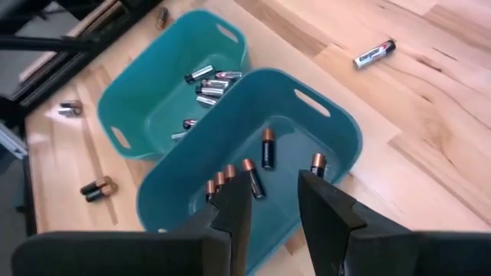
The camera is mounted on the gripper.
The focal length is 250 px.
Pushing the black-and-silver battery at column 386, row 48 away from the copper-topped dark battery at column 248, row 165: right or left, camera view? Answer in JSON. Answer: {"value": "right"}
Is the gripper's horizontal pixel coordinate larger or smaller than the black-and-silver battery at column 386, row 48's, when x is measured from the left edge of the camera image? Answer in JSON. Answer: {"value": "smaller"}
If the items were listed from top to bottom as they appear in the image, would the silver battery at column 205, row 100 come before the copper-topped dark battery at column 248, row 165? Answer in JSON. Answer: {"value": "yes"}
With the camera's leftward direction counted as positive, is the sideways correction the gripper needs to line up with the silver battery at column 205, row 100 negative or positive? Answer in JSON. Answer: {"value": "positive"}
